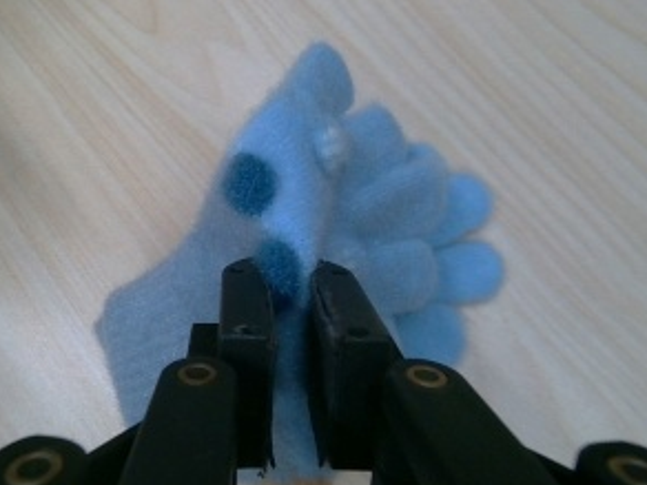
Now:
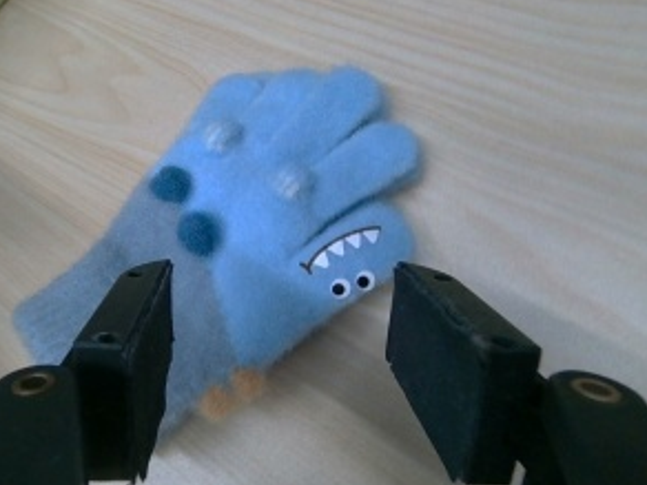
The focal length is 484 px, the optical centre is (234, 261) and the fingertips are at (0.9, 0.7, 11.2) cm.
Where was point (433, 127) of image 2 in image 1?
[515, 248]
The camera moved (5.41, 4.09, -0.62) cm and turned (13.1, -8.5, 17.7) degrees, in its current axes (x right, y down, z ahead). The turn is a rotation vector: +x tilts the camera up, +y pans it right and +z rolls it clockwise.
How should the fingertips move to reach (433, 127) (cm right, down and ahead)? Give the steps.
Same point in image 1: (515, 248)
Lens distortion: small
With the camera's turn undone = (515, 248) rotated by (-13.1, 8.5, -17.7) degrees = (618, 256)
Shift in x = 618 - 433 = 185 px
Pixels from centre = 618 - 234 = 384 px
Depth = (focal length * move right - pixels from centre * move ahead) / shift = (484 * 5.41 - 384 * (-0.62)) / 185 = (2618.44 - (-238.08)) / 185 = 2856.52 / 185 = 15.4 cm
Right of the camera = (x - centre x) * depth / focal length = (433 - 234) * 15.4 / 484 = 6.3 cm
Down from the camera = (y - centre y) * depth / focal length = (127 - 261) * 15.4 / 484 = -4.3 cm
From the fingertips = (right, down, depth) - fingertips = (6.3, -4.3, 15.4) - (0.9, 0.7, 11.2) = (5.4, -5.0, 4.2) cm
Between the fingers? no
